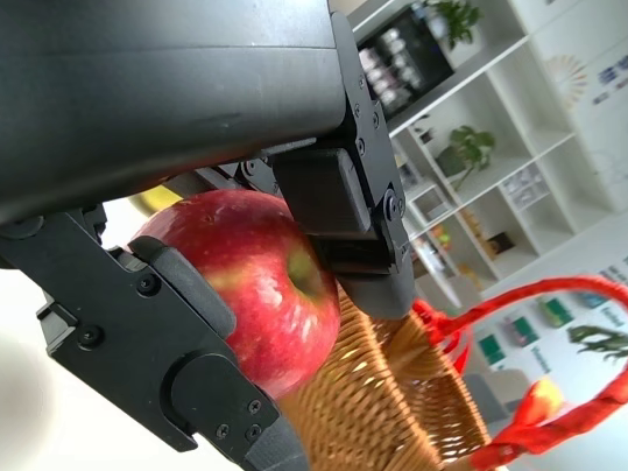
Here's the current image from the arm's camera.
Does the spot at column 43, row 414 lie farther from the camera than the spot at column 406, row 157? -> No
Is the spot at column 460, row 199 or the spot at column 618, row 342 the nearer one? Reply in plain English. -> It's the spot at column 618, row 342.
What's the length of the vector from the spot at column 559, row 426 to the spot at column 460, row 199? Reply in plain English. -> Somewhere around 12.0 feet.
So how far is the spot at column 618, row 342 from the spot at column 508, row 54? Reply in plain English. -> About 7.5 feet apart.
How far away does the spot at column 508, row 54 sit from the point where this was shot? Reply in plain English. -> About 10.6 feet from the camera.
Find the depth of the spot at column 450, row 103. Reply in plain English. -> Maybe 11.9 feet.
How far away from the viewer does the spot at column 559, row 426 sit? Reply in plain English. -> Around 0.6 feet.
